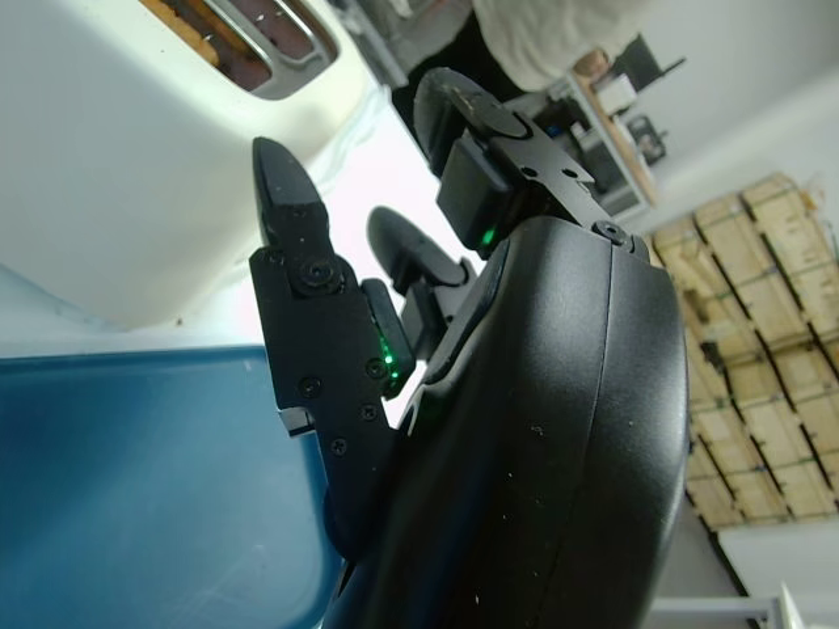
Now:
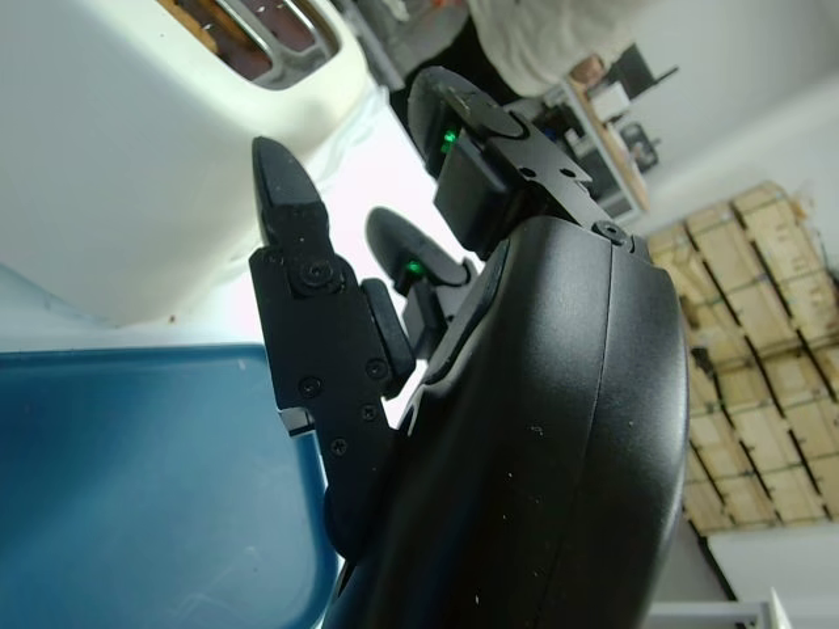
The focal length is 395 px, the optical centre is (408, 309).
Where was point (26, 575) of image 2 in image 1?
[41, 573]
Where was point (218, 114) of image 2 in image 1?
[218, 126]
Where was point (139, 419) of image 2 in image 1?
[149, 421]
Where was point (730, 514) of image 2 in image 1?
[741, 509]
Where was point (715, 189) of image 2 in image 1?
[723, 182]
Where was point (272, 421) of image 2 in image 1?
[273, 421]
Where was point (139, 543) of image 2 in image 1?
[150, 541]
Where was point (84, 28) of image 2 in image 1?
[87, 45]
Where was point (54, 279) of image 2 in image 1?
[64, 285]
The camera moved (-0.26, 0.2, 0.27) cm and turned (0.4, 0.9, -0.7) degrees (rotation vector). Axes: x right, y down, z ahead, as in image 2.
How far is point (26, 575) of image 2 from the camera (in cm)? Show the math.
Match in image 1: (41, 573)
Lens distortion: too large to triangulate
Estimated depth: about 14.7 cm
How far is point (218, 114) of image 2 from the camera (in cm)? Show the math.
Match in image 1: (218, 126)
Lens distortion: small
Corrected for the turn = (218, 126) rotated by (-0.4, -0.9, 0.7) degrees = (213, 126)
Parallax in y = 126 - 114 = 12 px
Pixels from centre = 126 - 309 = -183 px
Depth = (focal length * move down - pixels from centre * move ahead) / parallax = (395 * 0.2 - (-183) * 0.27) / 12 = (79 - (-49.41)) / 12 = 128.41 / 12 = 10.7 cm
